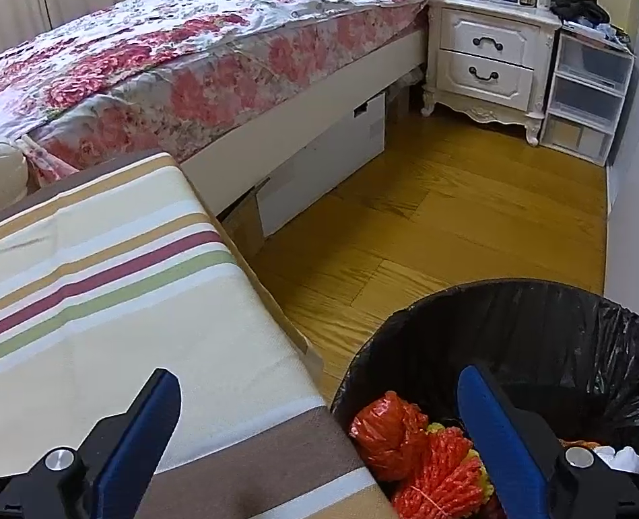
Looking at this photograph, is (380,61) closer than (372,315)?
No

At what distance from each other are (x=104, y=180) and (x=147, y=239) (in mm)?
106

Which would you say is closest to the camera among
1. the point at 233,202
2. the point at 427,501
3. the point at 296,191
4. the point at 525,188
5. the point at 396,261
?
the point at 427,501

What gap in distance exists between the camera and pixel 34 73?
2.090ft

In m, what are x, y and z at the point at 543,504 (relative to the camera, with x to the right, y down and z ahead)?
(0.043, 0.047, 0.060)

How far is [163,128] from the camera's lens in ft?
2.21

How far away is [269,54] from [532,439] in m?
0.91

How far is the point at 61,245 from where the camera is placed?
0.776 feet

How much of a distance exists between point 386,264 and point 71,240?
3.023 feet

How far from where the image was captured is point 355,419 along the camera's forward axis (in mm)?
235

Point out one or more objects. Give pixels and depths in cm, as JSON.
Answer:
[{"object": "striped table", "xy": [43, 325], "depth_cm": 18.8}]

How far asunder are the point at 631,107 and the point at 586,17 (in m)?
0.40

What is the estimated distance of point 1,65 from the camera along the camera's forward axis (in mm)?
949

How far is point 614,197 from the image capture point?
1196mm

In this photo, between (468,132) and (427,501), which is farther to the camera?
(468,132)

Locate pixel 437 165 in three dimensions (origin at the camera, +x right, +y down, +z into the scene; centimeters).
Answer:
(43.2, -34.6, 144.9)

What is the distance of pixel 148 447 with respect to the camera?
0.293 feet

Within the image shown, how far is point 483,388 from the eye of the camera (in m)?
0.10
